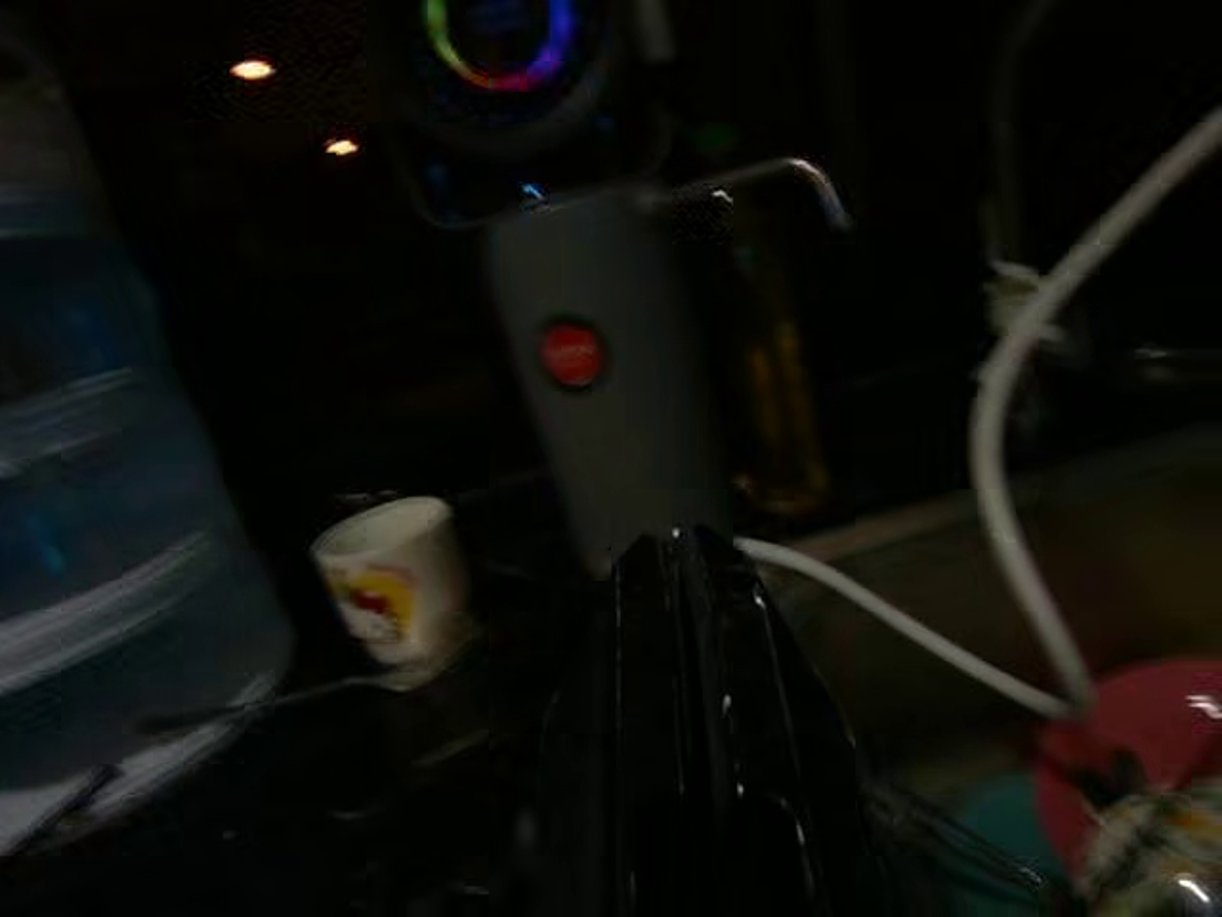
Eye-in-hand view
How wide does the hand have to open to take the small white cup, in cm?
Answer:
about 7.8 centimetres
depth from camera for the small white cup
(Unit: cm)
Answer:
about 46.3 centimetres
